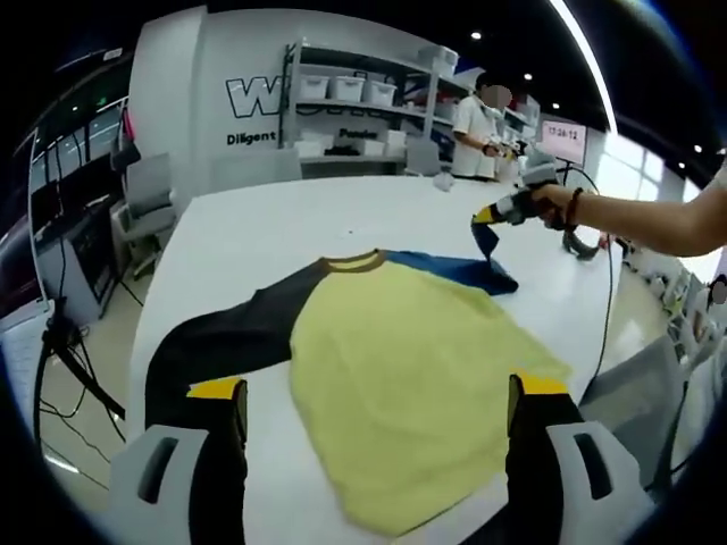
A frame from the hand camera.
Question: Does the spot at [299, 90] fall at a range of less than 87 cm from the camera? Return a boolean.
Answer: False

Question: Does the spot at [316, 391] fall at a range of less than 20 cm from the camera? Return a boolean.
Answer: False

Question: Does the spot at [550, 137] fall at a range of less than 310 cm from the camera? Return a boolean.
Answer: True

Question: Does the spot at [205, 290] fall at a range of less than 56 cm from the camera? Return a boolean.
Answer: True

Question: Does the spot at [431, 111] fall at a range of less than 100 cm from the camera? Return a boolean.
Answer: False

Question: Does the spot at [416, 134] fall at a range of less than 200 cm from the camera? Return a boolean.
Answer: False

